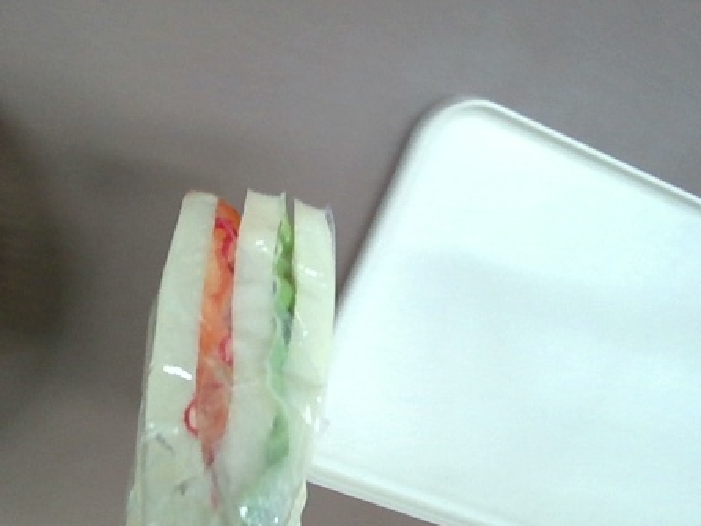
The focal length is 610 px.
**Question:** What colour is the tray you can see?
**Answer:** The tray is white.

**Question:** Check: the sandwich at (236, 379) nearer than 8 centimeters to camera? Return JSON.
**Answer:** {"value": false}

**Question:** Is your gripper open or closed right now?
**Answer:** I can't tell, because no gripper fingers are visible in this view.

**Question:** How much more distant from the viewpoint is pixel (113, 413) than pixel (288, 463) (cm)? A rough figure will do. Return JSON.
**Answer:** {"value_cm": 27}

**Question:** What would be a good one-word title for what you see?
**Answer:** Sandwich

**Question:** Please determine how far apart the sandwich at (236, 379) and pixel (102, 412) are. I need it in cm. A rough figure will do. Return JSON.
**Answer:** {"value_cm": 31}

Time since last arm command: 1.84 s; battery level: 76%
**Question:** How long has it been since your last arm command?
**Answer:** 1.84 s

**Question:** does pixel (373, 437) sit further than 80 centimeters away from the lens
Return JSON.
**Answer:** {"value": false}

